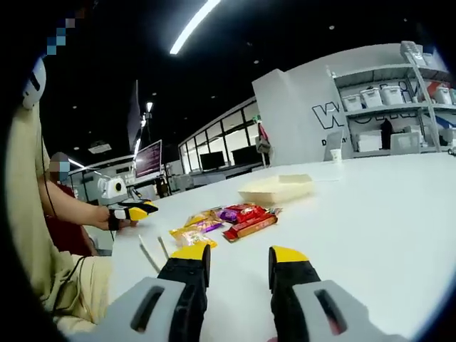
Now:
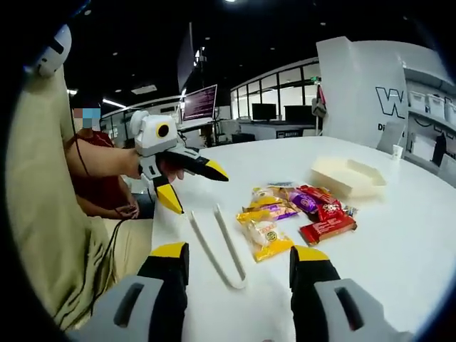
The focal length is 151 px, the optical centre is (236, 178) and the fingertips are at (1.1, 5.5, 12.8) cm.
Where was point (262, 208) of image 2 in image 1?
[191, 225]
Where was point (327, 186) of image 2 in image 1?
[254, 200]
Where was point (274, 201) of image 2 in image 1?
[201, 218]
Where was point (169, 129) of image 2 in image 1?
[121, 185]
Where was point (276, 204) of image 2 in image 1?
[203, 220]
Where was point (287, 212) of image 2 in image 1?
[212, 224]
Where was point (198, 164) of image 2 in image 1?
[139, 204]
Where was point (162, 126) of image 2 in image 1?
[117, 184]
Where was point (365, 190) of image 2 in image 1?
[290, 191]
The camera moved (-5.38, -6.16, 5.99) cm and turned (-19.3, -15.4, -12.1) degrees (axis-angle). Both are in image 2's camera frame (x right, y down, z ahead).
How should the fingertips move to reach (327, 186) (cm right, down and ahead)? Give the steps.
In image 1: (254, 200)
Lens distortion: too large to triangulate
Estimated depth ~ 27.5 cm
Right of the camera ~ 19.1 cm
Down from the camera ~ 1.6 cm
Offset = (right, down, depth) - fingertips = (19.1, 1.6, 27.5) - (1.1, 5.5, 12.8) = (18.0, -3.9, 14.7) cm
Between the fingers? no
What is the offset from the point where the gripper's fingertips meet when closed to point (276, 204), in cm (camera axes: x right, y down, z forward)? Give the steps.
In image 1: (203, 220)
Lens distortion: small
Without the rotation = (203, 220) rotated by (19.3, 15.4, 12.1) degrees = (242, 165)
Parallax in y = 165 - 204 = -39 px
Pixels from centre = 165 - 178 = -13 px
Depth = (focal length * move down - pixels from centre * move ahead) / parallax = (151 * (-6.16) - (-13) * 5.99) / (-39) = (-930.16 - (-77.87)) / (-39) = -852.29 / (-39) = 21.9 cm
Right of the camera ~ 6.0 cm
Down from the camera ~ 3.9 cm
Offset = (right, down, depth) - fingertips = (6.0, 3.9, 21.9) - (1.1, 5.5, 12.8) = (4.9, -1.6, 9.1) cm
Between the fingers? no
